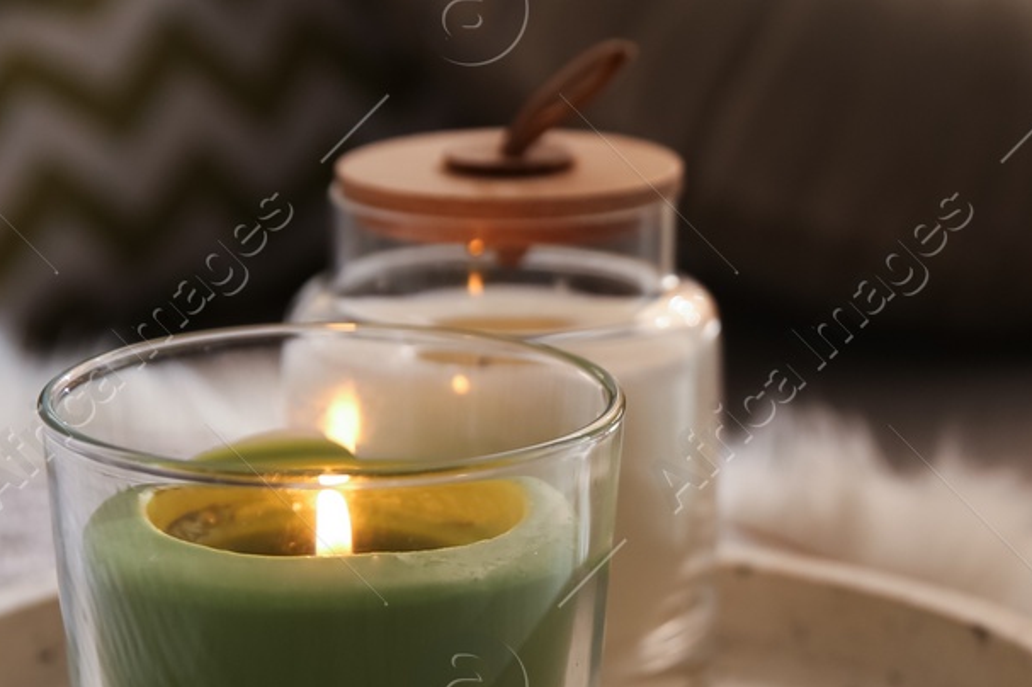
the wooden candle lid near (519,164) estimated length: 6.2 cm
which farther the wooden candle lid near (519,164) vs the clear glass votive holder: the wooden candle lid
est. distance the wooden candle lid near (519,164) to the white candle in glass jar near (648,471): 7.1 cm
